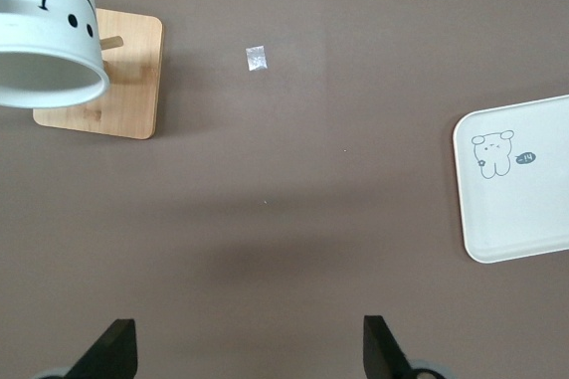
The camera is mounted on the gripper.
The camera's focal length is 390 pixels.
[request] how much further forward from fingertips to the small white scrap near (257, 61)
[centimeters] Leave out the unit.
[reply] 36.9
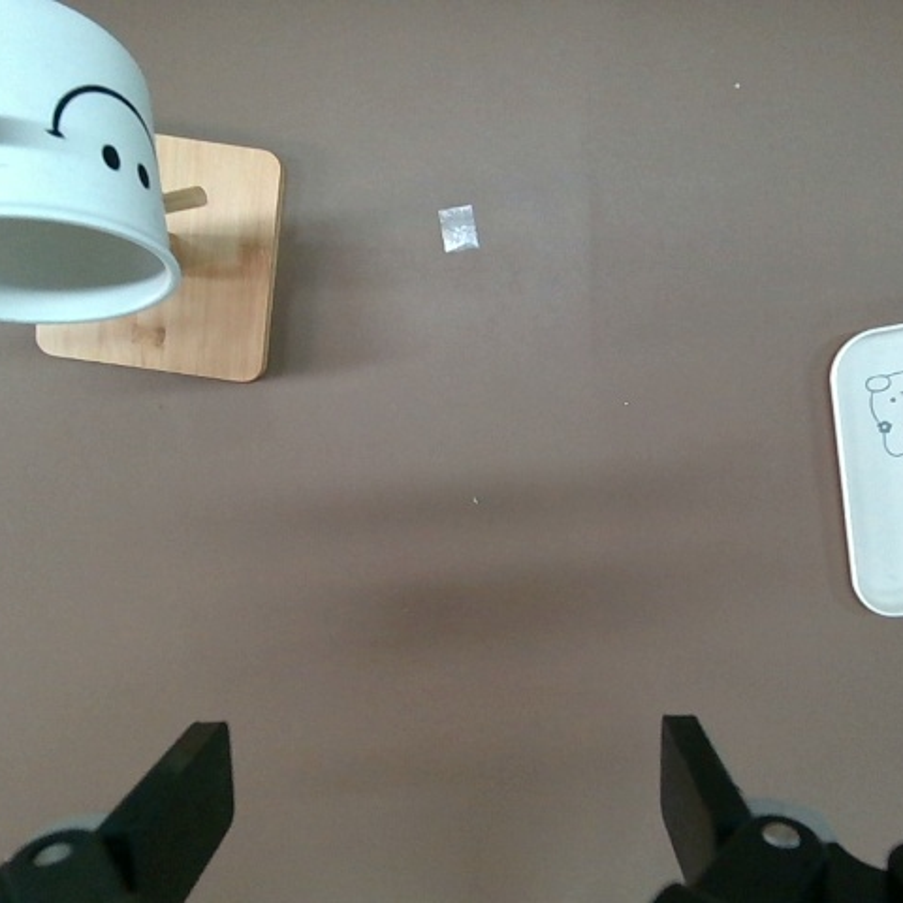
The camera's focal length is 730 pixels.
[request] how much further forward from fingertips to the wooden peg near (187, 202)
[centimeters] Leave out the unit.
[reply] 21.7
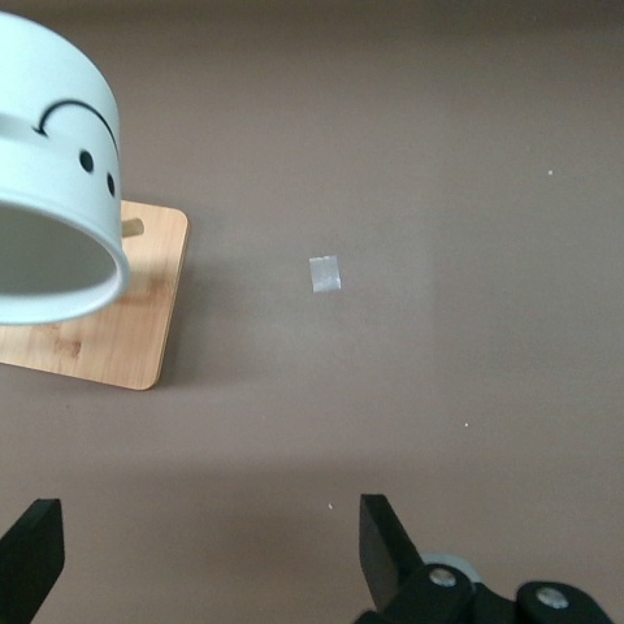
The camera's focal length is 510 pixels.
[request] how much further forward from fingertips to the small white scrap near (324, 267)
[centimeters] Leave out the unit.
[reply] 28.4
